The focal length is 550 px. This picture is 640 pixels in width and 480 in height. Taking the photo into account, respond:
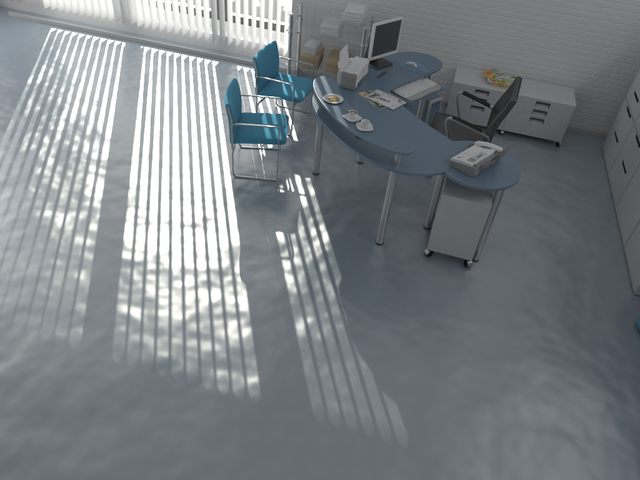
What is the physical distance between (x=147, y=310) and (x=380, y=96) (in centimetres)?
257

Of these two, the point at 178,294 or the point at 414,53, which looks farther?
the point at 414,53

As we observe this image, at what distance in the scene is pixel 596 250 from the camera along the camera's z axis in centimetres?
460

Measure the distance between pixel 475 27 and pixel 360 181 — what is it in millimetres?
2210

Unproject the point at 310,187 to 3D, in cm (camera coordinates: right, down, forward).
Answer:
(-8, -46, 493)

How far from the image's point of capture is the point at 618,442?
3272 millimetres

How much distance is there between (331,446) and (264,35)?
16.8 ft

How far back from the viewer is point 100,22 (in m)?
7.17

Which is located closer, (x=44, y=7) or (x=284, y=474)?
(x=284, y=474)

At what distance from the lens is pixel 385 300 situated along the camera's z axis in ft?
13.0

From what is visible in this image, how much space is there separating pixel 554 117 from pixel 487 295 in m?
2.57

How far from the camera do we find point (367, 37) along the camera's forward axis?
594 cm

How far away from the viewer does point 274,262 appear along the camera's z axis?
417 cm

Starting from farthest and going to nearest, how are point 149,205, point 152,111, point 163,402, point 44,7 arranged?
1. point 44,7
2. point 152,111
3. point 149,205
4. point 163,402

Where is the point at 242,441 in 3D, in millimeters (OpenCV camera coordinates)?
(-429, 1119, 3078)

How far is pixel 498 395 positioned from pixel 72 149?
4145mm

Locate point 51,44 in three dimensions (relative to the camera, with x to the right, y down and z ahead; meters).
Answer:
(-3.23, -2.35, 6.67)

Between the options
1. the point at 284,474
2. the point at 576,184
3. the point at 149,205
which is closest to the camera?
the point at 284,474

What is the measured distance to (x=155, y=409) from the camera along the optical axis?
3.18 m

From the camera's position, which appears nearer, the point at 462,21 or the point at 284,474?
the point at 284,474

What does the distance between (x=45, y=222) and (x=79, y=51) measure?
10.5ft

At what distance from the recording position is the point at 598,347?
381 centimetres

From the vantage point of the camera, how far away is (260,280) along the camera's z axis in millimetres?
4021
